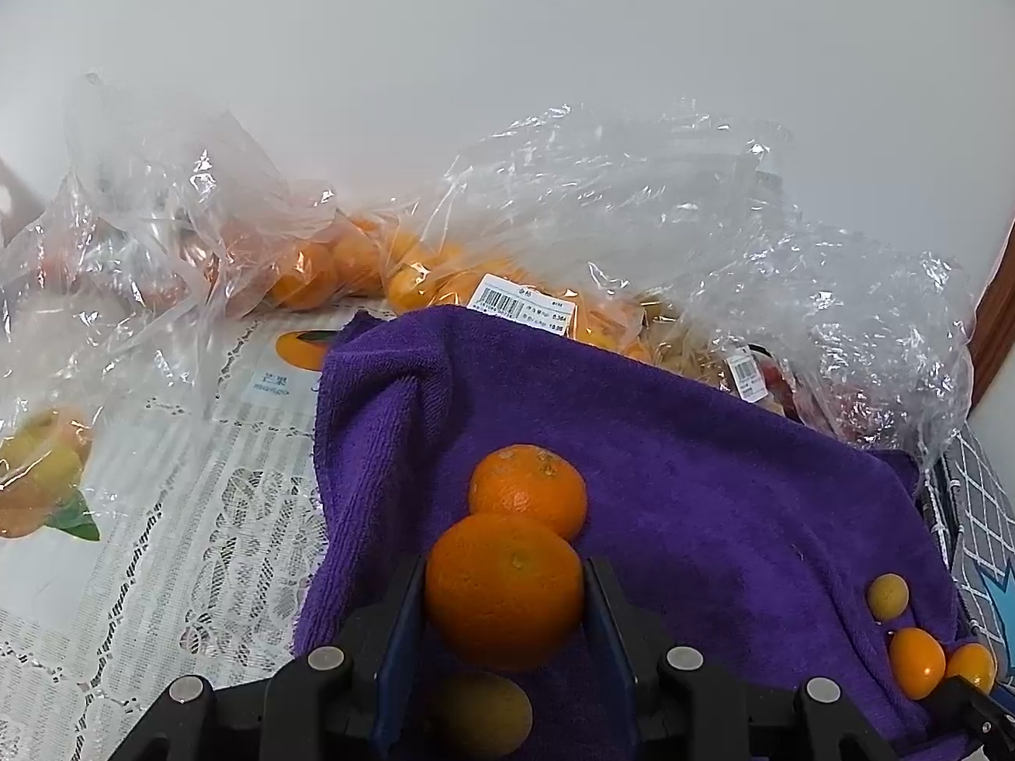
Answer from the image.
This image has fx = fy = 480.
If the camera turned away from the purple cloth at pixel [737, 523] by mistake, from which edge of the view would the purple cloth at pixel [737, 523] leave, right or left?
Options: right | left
right
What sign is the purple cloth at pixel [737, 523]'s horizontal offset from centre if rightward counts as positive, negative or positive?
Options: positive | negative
positive
